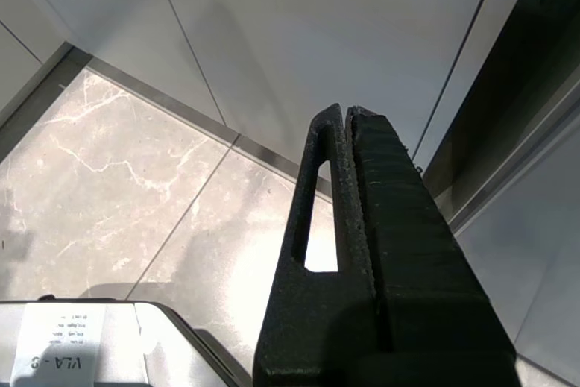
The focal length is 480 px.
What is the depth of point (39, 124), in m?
0.943
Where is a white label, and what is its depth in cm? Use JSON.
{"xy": [61, 326], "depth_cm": 59.1}
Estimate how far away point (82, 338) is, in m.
0.587
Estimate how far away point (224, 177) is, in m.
0.913
